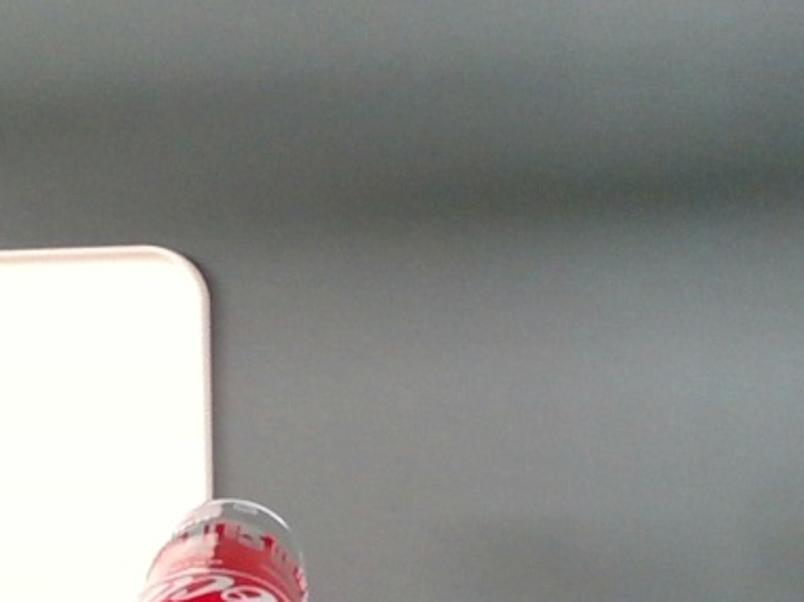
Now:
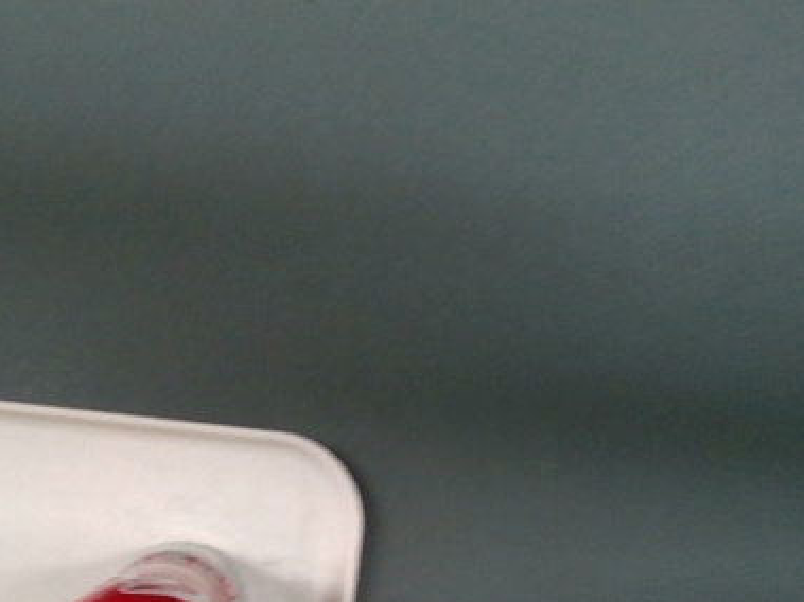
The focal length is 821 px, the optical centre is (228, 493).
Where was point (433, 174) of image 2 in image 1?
[222, 66]
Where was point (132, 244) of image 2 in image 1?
[39, 141]
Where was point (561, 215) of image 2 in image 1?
[307, 81]
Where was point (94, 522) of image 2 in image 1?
[41, 325]
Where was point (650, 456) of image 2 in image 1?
[382, 233]
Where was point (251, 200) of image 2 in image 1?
[109, 101]
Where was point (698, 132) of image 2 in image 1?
[389, 12]
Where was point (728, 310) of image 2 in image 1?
[421, 129]
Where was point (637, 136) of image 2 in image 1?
[350, 21]
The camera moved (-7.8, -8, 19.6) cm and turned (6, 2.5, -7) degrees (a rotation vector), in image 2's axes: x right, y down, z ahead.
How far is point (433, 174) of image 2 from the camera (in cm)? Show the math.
In image 1: (222, 66)
Lens distortion: small
With the camera's turn undone = (222, 66) rotated by (-6, -2.5, 7) degrees = (232, 170)
Disparity in x = 232 - 433 = -201 px
Pixels from centre = 232 - 228 = 4 px
Depth = (focal length * move right - pixels from centre * move ahead) / disparity = (821 * (-7.8) - 4 * 19.6) / (-201) = (-6403.8 - 78.4) / (-201) = -6482.2 / (-201) = 32.2 cm
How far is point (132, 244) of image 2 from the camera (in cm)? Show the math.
In image 1: (39, 141)
Lens distortion: small
With the camera's turn undone = (39, 141) rotated by (-6, -2.5, 7) degrees = (47, 214)
Disparity in x = 47 - 132 = -85 px
Pixels from centre = 47 - 228 = -181 px
Depth = (focal length * move right - pixels from centre * move ahead) / disparity = (821 * (-7.8) - (-181) * 19.6) / (-85) = (-6403.8 - (-3547.6)) / (-85) = -2856.2 / (-85) = 33.6 cm
